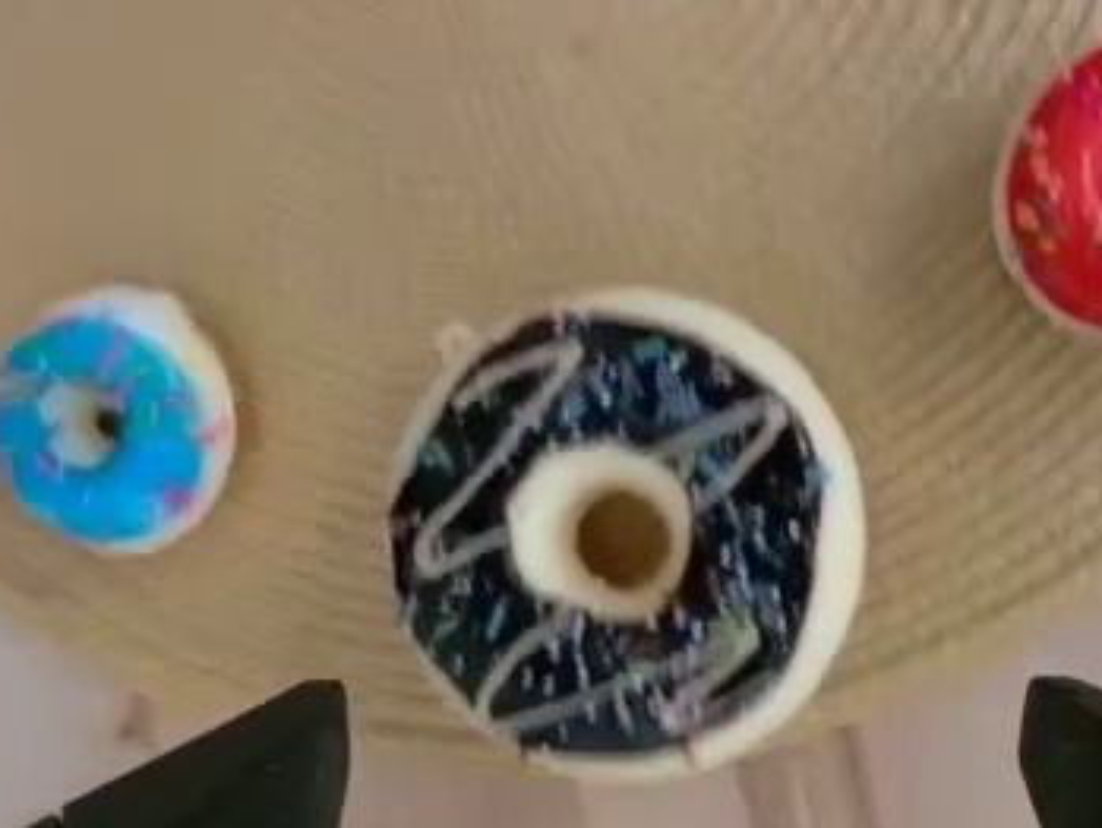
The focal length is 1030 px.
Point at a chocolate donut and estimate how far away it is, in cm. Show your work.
Pixel: (620, 535)
Endpoints: (626, 292), (626, 772)
Span in the image = 772 - 292 = 480 px
True span ≈ 7.8 cm
Distance = focal length × true span / span in the image = 1030 × 7.8 / 480 = 16.7 cm
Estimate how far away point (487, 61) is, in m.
0.19
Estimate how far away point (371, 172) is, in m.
0.19
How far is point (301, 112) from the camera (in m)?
0.19
